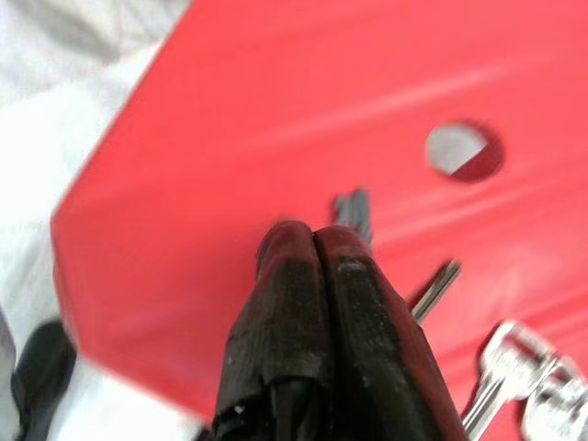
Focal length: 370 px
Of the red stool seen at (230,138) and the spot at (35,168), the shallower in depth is the red stool seen at (230,138).
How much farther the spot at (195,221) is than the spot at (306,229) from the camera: 1.3 inches.
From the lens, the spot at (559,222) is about 5.5 inches away.
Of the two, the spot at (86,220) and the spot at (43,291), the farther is the spot at (43,291).
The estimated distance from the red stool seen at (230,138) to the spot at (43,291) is 21.3 inches.
